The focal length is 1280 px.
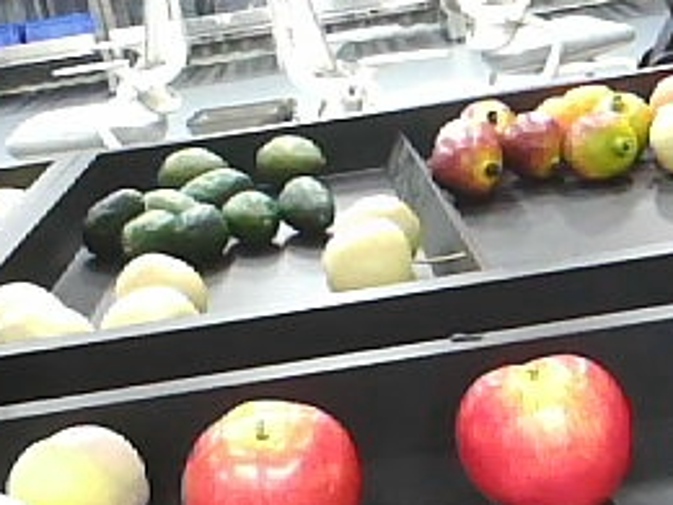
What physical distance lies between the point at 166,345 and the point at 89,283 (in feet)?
1.356

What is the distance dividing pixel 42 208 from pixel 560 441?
0.824 m

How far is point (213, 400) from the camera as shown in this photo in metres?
0.813

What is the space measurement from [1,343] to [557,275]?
16.21 inches

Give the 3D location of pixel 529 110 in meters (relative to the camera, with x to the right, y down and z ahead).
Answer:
(0.237, -0.175, 1.578)

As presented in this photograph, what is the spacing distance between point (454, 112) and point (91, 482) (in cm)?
92.2

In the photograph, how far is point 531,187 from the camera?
4.603 feet

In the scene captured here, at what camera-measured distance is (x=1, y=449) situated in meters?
0.826

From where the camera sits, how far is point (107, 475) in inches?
30.02

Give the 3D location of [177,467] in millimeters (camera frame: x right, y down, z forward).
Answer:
(-102, 138, 823)

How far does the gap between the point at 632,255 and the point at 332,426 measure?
0.993 feet

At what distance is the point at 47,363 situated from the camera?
926 millimetres

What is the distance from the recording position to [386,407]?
2.663ft

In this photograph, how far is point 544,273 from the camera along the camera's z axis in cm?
90.7

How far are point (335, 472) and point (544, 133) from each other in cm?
78.5

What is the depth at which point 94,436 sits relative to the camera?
78.2 centimetres

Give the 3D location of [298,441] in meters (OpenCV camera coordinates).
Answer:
(-0.021, 0.103, 0.695)

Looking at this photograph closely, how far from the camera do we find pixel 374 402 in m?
0.811
